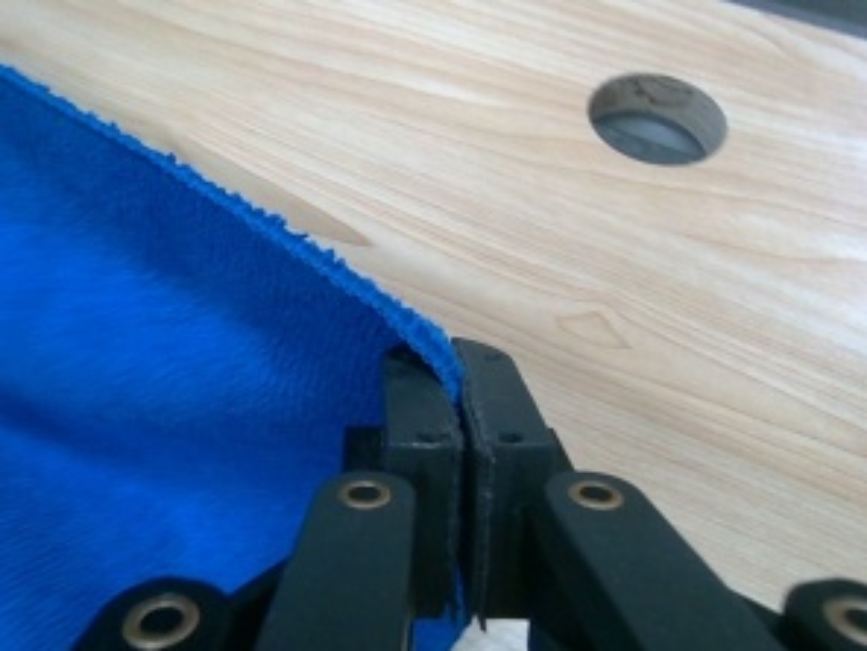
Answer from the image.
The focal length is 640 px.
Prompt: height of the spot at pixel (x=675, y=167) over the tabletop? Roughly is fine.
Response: 0mm.

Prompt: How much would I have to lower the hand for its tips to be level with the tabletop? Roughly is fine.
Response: 59mm.

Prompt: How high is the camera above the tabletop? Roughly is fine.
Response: 160mm.

